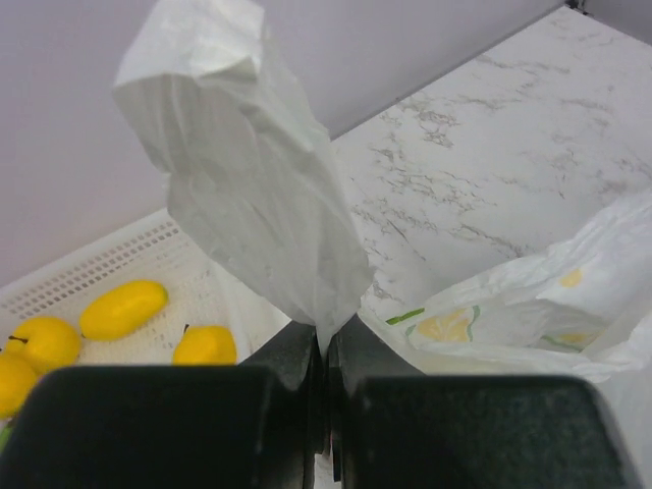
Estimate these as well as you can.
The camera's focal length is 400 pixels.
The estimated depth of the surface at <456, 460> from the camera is 3.0 cm.
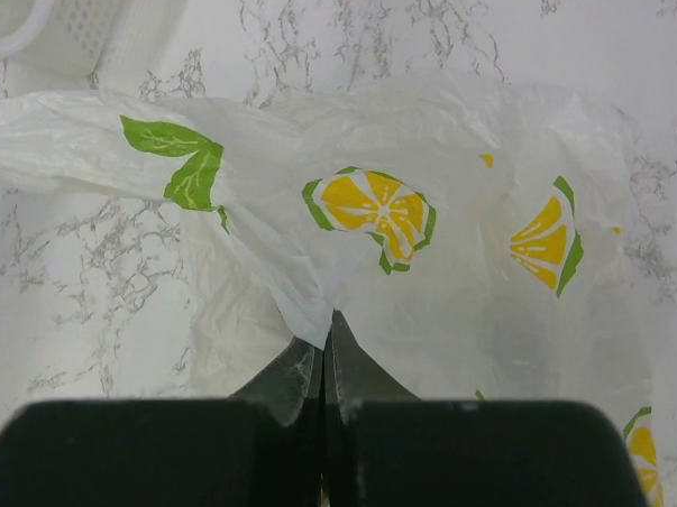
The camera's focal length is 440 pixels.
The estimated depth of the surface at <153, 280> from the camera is 38.2 cm.
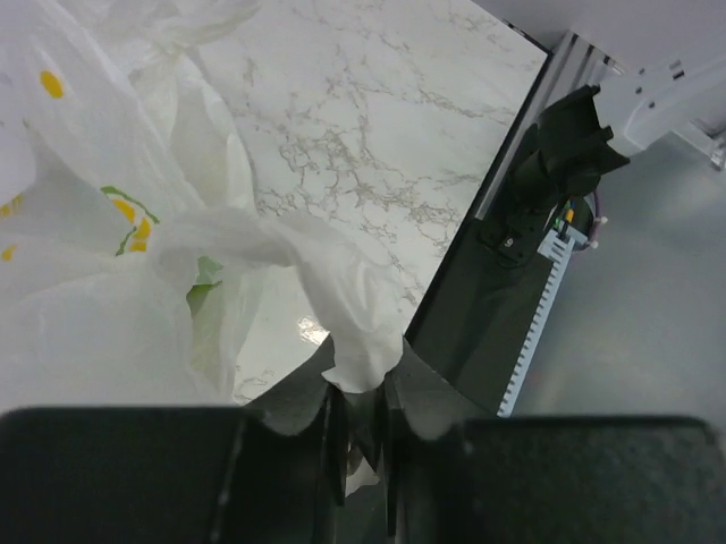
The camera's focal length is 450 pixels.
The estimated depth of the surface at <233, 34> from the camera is 50.8 cm.
